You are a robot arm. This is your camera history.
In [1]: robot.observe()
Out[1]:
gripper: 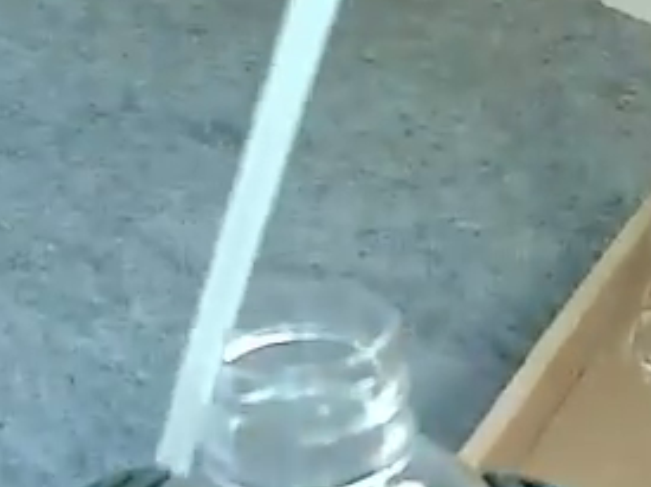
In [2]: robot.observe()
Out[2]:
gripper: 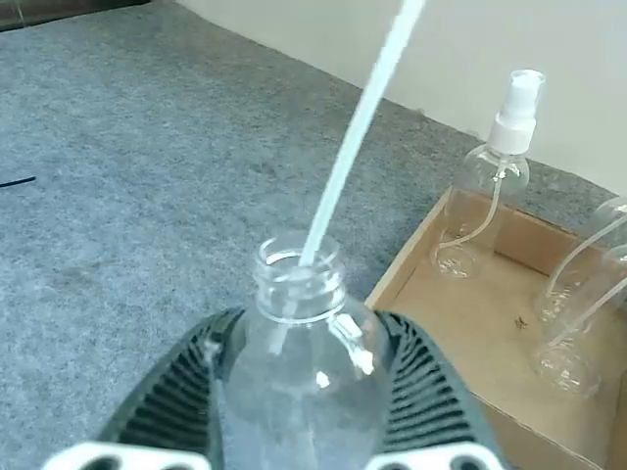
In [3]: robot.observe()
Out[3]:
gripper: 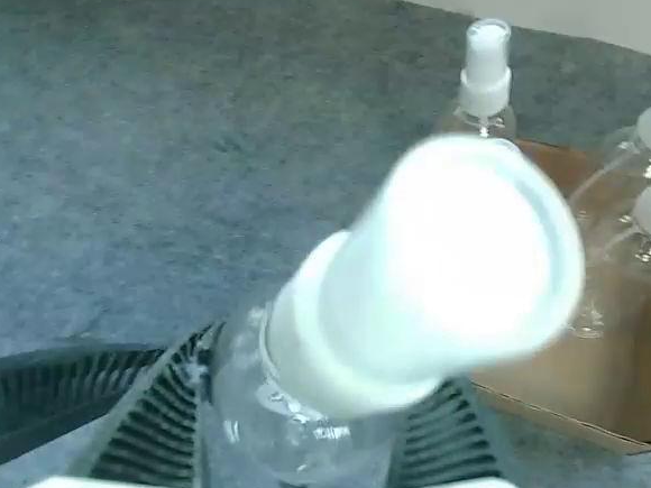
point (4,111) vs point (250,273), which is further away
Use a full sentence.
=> Between point (250,273) and point (4,111), the one that lies farther from the camera is point (4,111).
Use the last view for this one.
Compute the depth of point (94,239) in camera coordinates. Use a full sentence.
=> The depth of point (94,239) is 14.2 inches.
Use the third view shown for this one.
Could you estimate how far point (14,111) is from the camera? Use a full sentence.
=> In camera coordinates, point (14,111) has a depth of 17.2 inches.
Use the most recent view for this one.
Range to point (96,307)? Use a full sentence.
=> Point (96,307) appears at a camera distance of 13.1 inches.
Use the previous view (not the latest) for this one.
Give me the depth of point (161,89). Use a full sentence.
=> Judging by eye, point (161,89) is 18.7 inches from the camera.
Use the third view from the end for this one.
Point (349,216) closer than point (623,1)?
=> yes
